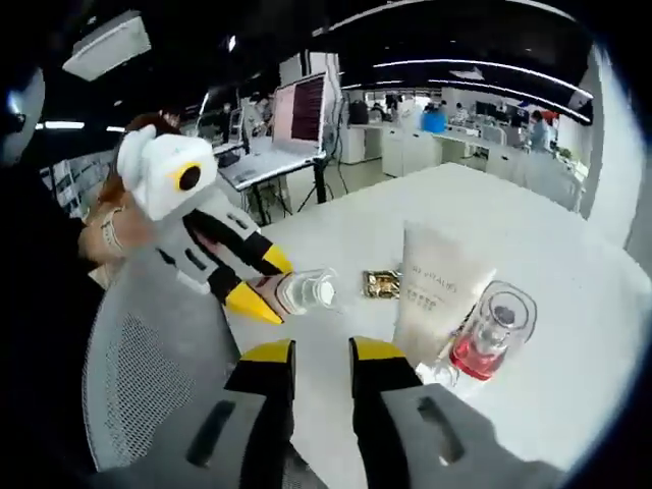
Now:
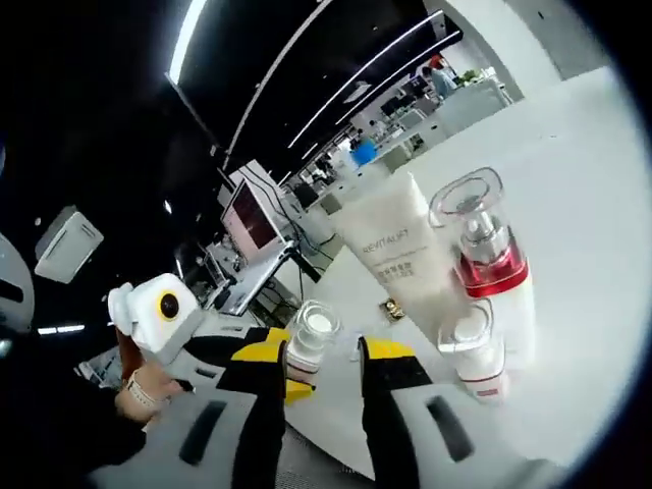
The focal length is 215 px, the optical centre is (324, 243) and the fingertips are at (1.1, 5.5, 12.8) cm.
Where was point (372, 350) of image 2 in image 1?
[361, 352]
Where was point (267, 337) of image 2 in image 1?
[266, 254]
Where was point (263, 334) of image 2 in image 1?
[262, 246]
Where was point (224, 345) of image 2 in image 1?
[223, 234]
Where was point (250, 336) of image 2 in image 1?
[250, 241]
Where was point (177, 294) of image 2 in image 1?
[202, 168]
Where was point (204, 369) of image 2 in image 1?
[195, 254]
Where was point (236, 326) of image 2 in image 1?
[242, 221]
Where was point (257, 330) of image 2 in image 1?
[258, 238]
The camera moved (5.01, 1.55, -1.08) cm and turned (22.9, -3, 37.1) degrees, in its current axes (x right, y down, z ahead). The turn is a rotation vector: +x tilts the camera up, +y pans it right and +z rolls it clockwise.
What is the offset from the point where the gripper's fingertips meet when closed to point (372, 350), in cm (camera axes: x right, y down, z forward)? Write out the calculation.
Match in image 1: (361, 352)
Lens distortion: too large to triangulate
Estimated depth ≈ 9.1 cm
Right of the camera ≈ 2.3 cm
Down from the camera ≈ 5.1 cm
From the fingertips = (right, down, depth) − fingertips = (2.3, 5.1, 9.1) − (1.1, 5.5, 12.8) = (1.2, -0.4, -3.7) cm
Would the fingertips close on that exact spot? maybe
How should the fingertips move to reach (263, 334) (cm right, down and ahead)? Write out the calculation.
Match in image 1: (262, 246)
Lens distortion: too large to triangulate
Estimated depth ≈ 17.7 cm
Right of the camera ≈ -5.5 cm
Down from the camera ≈ 8.3 cm
From the fingertips = (right, down, depth) − fingertips = (-5.5, 8.3, 17.7) − (1.1, 5.5, 12.8) = (-6.6, 2.8, 4.9) cm
Would the fingertips close on that exact spot? no
